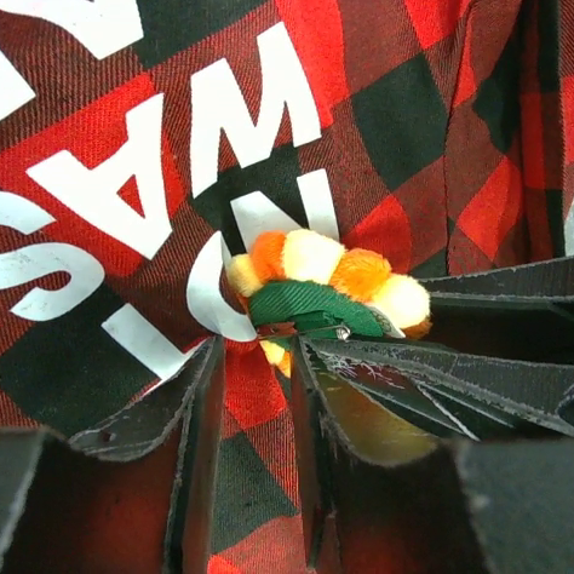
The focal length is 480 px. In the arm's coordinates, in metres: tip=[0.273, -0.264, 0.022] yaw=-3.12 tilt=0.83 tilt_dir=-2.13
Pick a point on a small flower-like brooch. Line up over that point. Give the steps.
Small flower-like brooch: at (327, 277)
Spot straight below the gripper: (255, 344)
Gap right in the image ≈ 0.009 m
Gap up in the image ≈ 0.025 m
Image right, in the arm's axes = (cos(yaw), sin(yaw)) = (cos(-3.12), sin(-3.12)) = (-1.000, -0.022)
Image up, in the arm's axes = (-sin(yaw), cos(yaw)) = (0.022, -1.000)
Move = gap right × image right + gap up × image up = 0.009 × (-1.000, -0.022) + 0.025 × (0.022, -1.000) = (-0.008, -0.025) m
Goal = tip + move = (0.273, -0.264) + (-0.008, -0.025) = (0.265, -0.289) m
Length of the move = √((-0.008)² + (-0.025)²) = 0.026 m
Lined up to begin with (within 0.02 m)? 0.026 ≥ 0.02, so no
